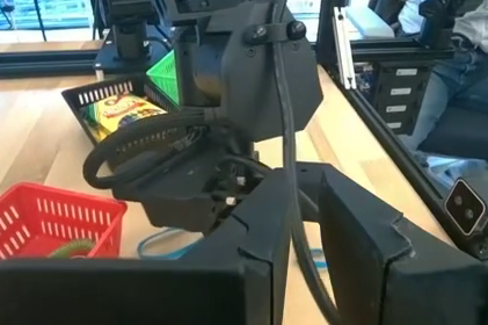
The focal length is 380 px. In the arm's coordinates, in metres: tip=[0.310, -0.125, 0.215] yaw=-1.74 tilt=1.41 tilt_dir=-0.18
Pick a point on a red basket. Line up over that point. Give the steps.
Red basket: pixel (33, 244)
Going straight down, the gripper lands: below the image
Offset right in the image ≈ -0.219 m
Offset up in the image ≈ 0.161 m
Image right, in the arm's axes = (cos(yaw), sin(yaw)) = (cos(-1.74), sin(-1.74)) = (-0.168, -0.986)
Image up, in the arm's axes = (-sin(yaw), cos(yaw)) = (0.986, -0.168)
Move = offset right × image right + offset up × image up = -0.219 × (-0.168, -0.986) + 0.161 × (0.986, -0.168) = (0.196, 0.189) m
Goal = tip + move = (0.310, -0.125) + (0.196, 0.189) = (0.506, 0.064) m
Length of the move = √(0.196² + 0.189²) = 0.272 m
Lined up before the move (within 0.02 m)? 0.272 ≥ 0.02, so no
